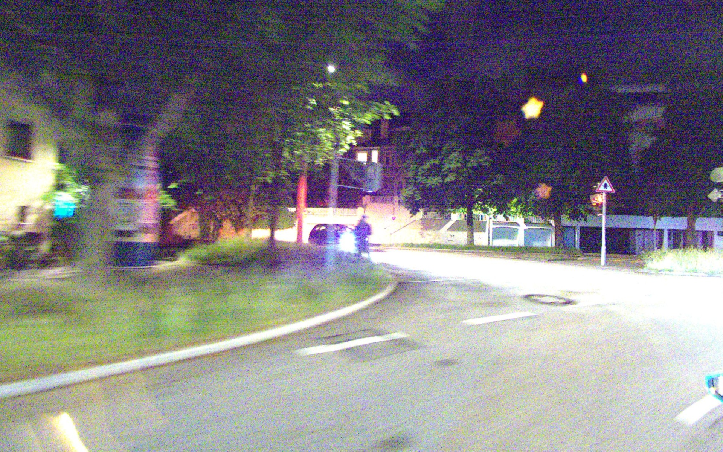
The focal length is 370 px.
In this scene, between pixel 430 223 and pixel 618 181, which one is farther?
pixel 430 223

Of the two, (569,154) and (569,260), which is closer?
(569,260)

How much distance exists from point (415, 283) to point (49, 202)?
13206 mm

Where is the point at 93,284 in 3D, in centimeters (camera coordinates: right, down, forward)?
(-410, 81, 562)

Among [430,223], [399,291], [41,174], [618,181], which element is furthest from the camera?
[430,223]

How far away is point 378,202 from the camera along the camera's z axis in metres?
40.4

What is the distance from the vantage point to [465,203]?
2775 cm

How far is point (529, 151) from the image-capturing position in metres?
26.2

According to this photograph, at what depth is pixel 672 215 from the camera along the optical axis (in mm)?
33714

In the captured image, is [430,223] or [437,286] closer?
[437,286]

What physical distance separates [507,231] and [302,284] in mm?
32373

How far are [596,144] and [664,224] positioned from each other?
1680cm

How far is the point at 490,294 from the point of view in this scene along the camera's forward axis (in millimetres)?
8508

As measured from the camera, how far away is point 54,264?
458 inches

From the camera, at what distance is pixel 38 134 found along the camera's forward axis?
12.7 meters

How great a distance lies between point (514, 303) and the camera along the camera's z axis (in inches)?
305

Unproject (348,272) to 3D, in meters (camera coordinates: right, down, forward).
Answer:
(-0.37, 0.99, 8.67)

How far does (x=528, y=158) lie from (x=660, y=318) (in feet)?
69.9

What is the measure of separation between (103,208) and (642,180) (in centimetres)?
2953

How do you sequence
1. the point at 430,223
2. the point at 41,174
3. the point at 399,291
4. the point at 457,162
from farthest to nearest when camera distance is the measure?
the point at 430,223 → the point at 457,162 → the point at 41,174 → the point at 399,291

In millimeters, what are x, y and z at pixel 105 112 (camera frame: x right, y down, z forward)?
(-4052, -1743, 5811)

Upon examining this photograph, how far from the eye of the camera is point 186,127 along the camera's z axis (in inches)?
270

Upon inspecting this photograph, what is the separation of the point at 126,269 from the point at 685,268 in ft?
62.3
